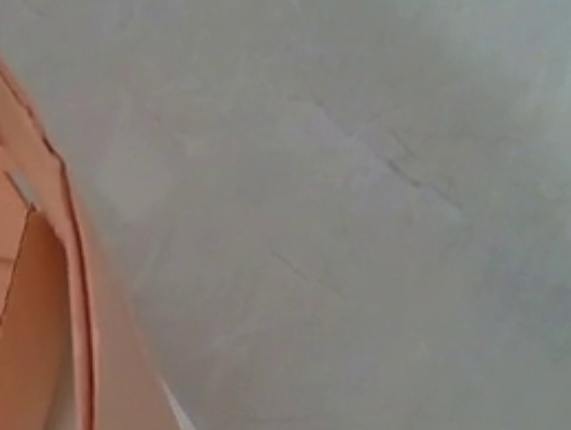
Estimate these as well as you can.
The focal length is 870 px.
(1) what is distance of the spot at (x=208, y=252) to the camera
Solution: Around 169mm.
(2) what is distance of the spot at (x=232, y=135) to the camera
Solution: Around 177mm.
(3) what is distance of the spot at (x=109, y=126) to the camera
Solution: Around 181mm.
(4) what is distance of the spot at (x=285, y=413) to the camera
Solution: Around 157mm.
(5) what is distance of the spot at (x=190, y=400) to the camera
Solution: Around 159mm.
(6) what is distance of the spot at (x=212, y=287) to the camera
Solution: Around 166mm.
